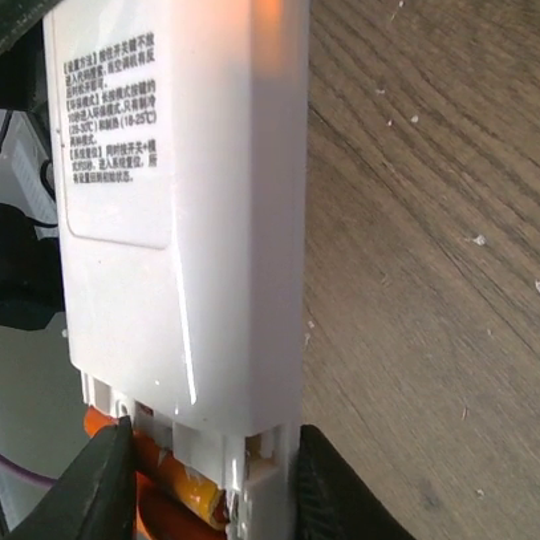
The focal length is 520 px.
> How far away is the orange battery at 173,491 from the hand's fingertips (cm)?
approximately 1.6 cm
